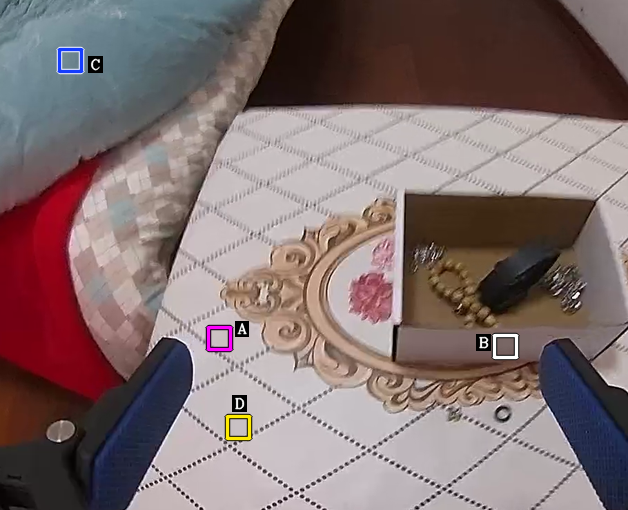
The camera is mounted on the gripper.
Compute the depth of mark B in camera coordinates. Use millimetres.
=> 279 mm.
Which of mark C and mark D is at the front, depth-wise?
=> Mark D.
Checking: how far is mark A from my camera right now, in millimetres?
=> 357 mm.
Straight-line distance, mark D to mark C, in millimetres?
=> 423 mm.
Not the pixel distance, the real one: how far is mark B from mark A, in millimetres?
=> 231 mm.
